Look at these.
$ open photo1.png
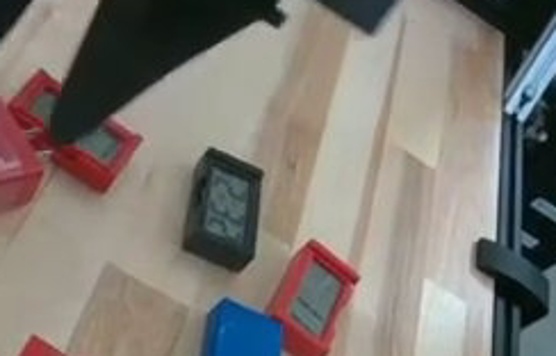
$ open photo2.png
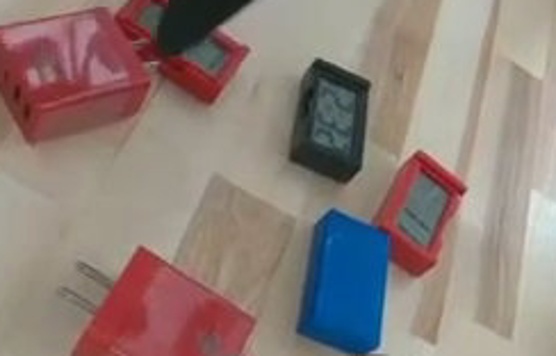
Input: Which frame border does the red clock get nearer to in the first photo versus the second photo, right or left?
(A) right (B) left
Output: B
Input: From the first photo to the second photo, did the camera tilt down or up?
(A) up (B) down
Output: B
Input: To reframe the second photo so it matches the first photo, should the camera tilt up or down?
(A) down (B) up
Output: B
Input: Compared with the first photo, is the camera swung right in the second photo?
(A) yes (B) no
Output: B
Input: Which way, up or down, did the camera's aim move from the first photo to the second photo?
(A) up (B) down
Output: B
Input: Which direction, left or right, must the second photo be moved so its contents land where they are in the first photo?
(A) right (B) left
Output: B
